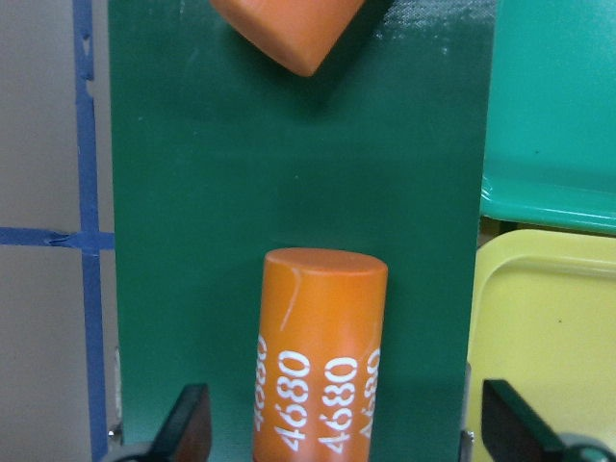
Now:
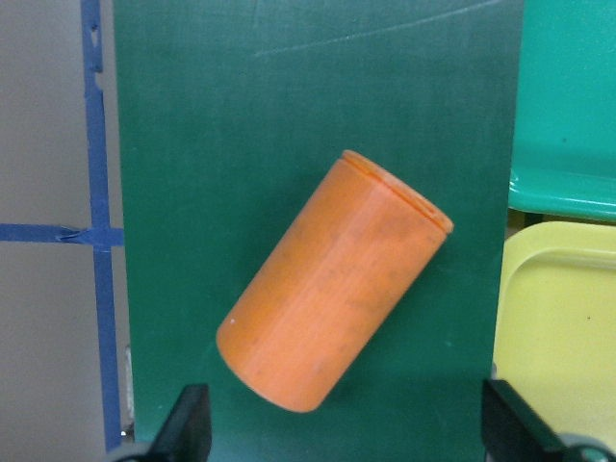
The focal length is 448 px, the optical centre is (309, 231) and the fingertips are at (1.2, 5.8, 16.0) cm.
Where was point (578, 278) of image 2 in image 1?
[551, 284]
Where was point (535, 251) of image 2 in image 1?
[510, 258]
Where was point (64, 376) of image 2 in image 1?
[51, 378]
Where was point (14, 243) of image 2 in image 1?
[3, 247]
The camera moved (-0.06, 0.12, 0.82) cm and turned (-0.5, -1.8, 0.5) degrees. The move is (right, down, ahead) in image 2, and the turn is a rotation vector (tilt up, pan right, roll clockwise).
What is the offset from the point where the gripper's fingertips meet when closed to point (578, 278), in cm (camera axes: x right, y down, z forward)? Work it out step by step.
In image 1: (551, 284)
Lens distortion: small
Corrected for the turn = (551, 284) rotated by (0.5, 1.8, -0.5) degrees = (570, 279)
Parallax in x = 570 - 578 = -8 px, too small to triangulate
Depth ≈ 24.7 cm
Right of the camera = (x - centre x) × depth / focal length = (578 - 309) × 24.7 / 448 = 14.8 cm
Down from the camera = (y - centre y) × depth / focal length = (278 - 231) × 24.7 / 448 = 2.6 cm
Offset = (right, down, depth) - fingertips = (14.8, 2.6, 24.7) - (1.2, 5.8, 16.0) = (13.6, -3.2, 8.7) cm
Would the fingertips close on that exact spot? no
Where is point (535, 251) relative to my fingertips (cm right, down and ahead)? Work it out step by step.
In image 1: (510, 258)
Lens distortion: small
Corrected for the turn = (510, 258) rotated by (0.5, 1.8, -0.5) degrees = (527, 253)
Parallax in x = 527 - 535 = -8 px, too small to triangulate
Depth ≈ 21.6 cm
Right of the camera = (x - centre x) × depth / focal length = (535 - 309) × 21.6 / 448 = 10.9 cm
Down from the camera = (y - centre y) × depth / focal length = (251 - 231) × 21.6 / 448 = 1.0 cm
Offset = (right, down, depth) - fingertips = (10.9, 1.0, 21.6) - (1.2, 5.8, 16.0) = (9.7, -4.8, 5.6) cm
Would the fingertips close on that exact spot? no
